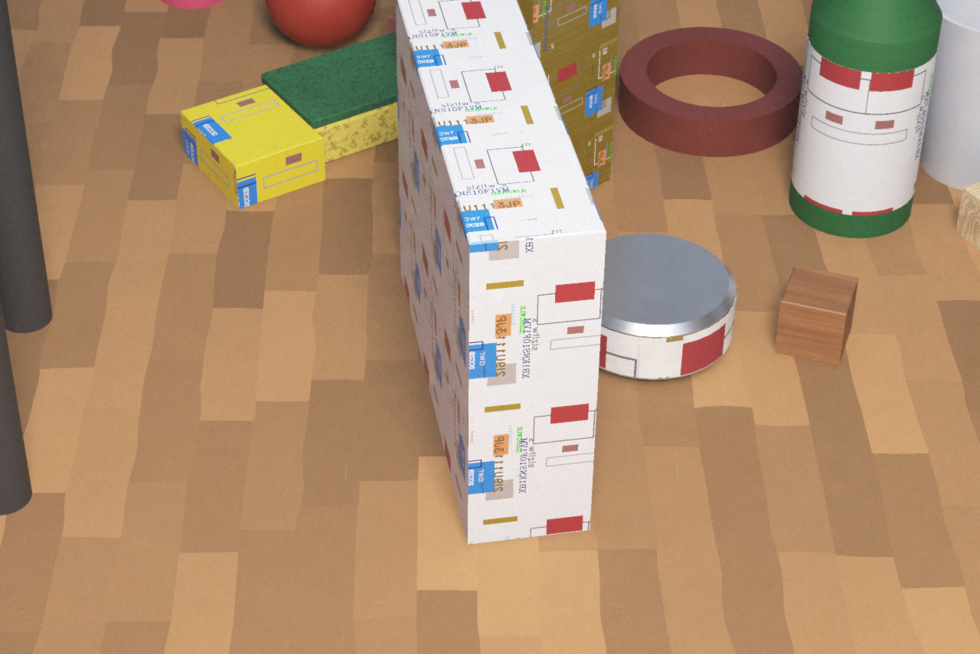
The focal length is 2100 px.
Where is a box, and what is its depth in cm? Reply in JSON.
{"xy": [498, 267], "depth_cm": 85.2}
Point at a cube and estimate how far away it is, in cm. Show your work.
Location: (816, 315)
Endpoints: (807, 358), (824, 271)
Apparent span = sqrt((824 - 807)**2 + (358 - 271)**2) = 89 px
Real span ~ 4.5 cm
Depth = focal length * real span / apparent span = 2100 * 4.5 / 89 = 106.2 cm
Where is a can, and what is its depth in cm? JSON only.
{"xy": [664, 308], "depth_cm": 102.8}
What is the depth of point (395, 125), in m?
1.201
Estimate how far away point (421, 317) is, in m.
1.034
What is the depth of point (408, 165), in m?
1.024
